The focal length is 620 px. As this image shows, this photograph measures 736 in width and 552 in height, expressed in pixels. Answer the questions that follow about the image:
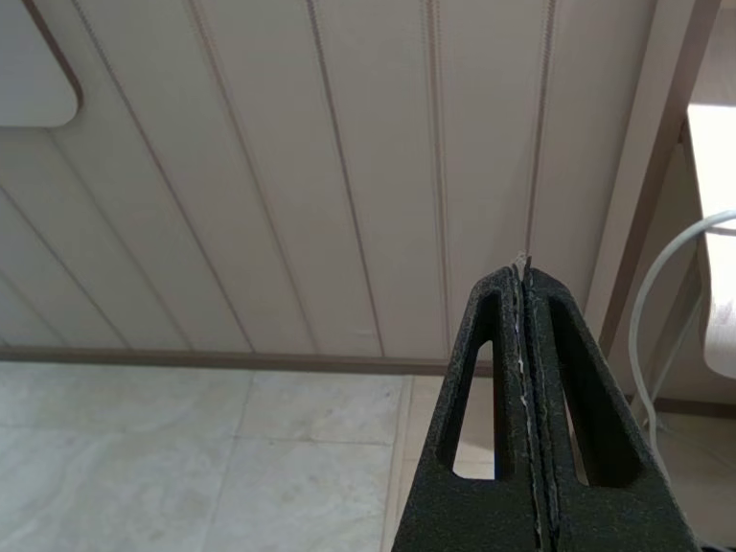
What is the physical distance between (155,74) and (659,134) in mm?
558

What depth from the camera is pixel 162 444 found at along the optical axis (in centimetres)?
114.5

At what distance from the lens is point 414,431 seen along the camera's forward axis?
110.4 centimetres

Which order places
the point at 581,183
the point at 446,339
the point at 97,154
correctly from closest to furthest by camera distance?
the point at 581,183, the point at 97,154, the point at 446,339

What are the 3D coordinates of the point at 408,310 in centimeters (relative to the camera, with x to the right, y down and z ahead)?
(7.2, 6.0, 104.4)

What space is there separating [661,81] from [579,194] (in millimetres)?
303

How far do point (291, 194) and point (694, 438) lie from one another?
0.788 meters

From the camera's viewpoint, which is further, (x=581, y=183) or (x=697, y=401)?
(x=697, y=401)

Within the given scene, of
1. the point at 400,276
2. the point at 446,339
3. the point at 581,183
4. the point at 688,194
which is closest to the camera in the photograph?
the point at 688,194

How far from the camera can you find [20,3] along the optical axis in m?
0.704

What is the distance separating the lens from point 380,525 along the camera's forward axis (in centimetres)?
99.6

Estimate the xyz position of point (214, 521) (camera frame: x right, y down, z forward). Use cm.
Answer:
(-24.6, 40.3, 104.0)

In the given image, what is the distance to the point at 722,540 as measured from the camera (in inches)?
35.35

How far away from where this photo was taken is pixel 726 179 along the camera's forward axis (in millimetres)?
415

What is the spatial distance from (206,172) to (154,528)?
0.595m

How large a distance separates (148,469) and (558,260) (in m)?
0.780

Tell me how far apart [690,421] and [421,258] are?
0.575m

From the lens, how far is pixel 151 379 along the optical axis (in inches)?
48.31

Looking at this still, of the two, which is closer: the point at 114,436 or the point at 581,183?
the point at 581,183

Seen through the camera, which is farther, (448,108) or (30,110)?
(30,110)

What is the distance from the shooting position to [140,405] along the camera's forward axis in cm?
119.8

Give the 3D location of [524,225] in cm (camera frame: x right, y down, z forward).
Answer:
(22.0, -7.0, 85.2)

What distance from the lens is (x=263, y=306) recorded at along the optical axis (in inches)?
42.64
